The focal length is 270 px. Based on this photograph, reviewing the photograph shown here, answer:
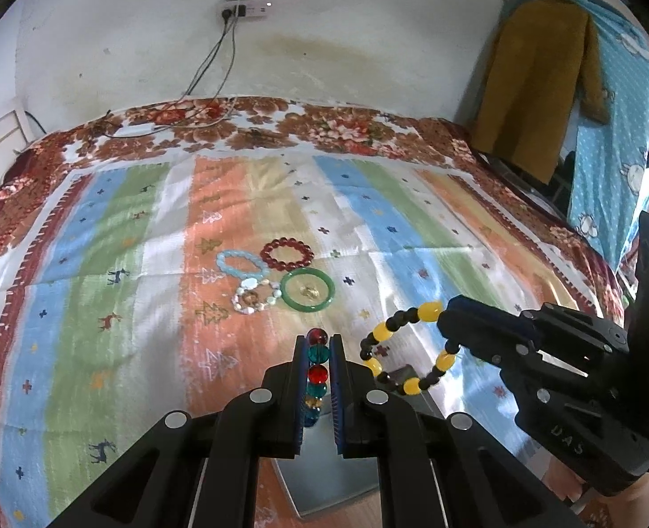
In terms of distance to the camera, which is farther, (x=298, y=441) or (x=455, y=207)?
(x=455, y=207)

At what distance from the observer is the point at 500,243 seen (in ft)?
1.961

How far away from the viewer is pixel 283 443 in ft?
0.202

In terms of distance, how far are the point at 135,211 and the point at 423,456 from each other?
54.4 centimetres

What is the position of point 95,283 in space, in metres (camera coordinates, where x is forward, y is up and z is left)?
(0.285, -0.022, 0.322)

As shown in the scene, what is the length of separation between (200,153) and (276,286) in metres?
0.478

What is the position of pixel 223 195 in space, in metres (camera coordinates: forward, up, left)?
(0.497, 0.135, 0.195)

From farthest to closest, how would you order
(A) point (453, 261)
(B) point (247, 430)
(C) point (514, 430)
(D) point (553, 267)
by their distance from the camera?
(D) point (553, 267) > (A) point (453, 261) > (C) point (514, 430) > (B) point (247, 430)

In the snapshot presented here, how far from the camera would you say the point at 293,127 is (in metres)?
0.824

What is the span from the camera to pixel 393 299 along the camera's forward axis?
38.1 centimetres

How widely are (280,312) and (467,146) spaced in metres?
1.149

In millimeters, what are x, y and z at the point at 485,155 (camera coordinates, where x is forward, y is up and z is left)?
(1031, 508, -741)

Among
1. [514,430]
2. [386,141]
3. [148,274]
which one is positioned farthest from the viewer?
[386,141]

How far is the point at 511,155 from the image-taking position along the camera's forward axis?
2.971 feet

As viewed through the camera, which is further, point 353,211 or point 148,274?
point 353,211

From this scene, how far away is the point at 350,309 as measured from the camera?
0.354 meters

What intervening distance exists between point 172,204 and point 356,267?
1.164ft

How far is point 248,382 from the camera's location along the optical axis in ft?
0.825

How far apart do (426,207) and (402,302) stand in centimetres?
34.7

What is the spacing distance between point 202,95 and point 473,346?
1082 mm

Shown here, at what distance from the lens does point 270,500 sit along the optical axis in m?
0.167

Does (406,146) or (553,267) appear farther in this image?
(406,146)

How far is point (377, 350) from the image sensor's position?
0.317m
